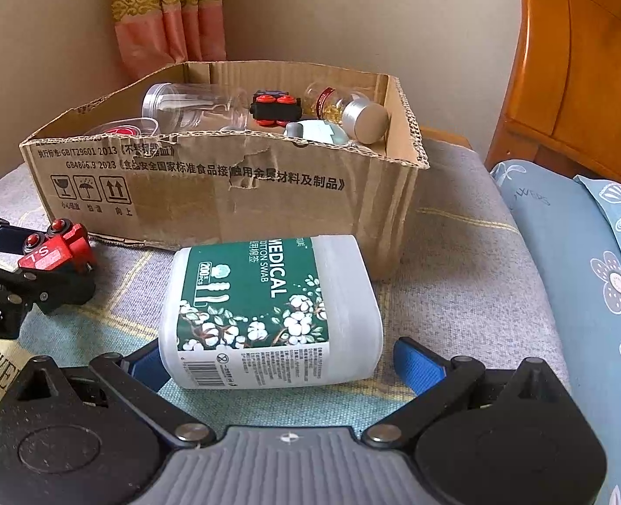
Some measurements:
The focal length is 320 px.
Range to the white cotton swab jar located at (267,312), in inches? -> It's about 4.6in away.
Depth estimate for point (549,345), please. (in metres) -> Looks like 0.158m.
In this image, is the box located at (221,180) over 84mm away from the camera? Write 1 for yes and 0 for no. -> 1
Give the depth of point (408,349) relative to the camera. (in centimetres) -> About 11.9cm.
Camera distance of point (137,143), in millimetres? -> Looks like 142mm.
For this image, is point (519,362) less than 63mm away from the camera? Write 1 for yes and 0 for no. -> 0
